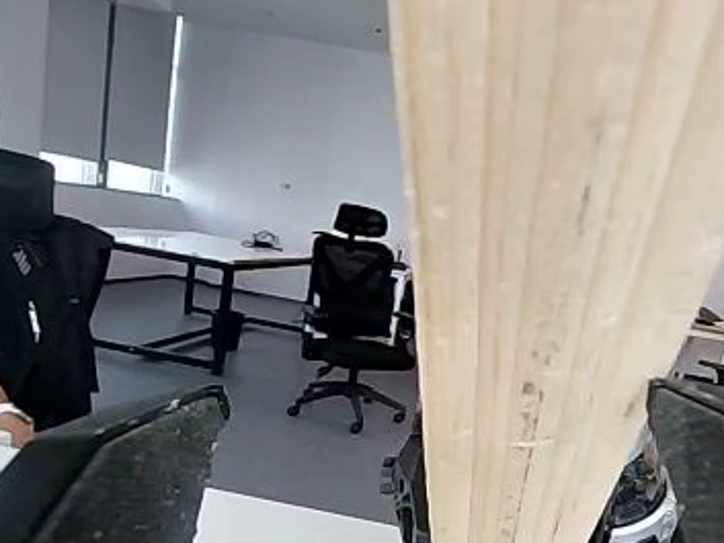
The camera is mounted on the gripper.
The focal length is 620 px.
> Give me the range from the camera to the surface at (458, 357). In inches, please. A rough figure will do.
4 in
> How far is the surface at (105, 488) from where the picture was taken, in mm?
67 mm
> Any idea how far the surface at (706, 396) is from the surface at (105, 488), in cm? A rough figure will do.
7 cm
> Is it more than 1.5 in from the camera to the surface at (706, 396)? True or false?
True
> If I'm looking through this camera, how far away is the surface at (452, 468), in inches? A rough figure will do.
5 in
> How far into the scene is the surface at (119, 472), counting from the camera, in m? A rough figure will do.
0.07 m
